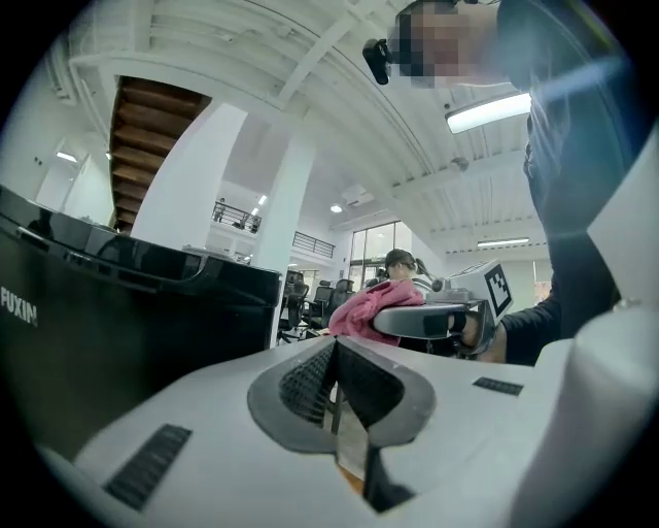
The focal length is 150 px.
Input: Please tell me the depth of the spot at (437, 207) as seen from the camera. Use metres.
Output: 2.551 metres.
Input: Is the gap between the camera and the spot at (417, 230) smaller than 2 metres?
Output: No.
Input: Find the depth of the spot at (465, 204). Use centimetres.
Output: 221.5 centimetres.
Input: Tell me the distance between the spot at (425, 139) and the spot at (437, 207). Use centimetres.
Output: 153.6 centimetres.
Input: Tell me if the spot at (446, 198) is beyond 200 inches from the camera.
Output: No.
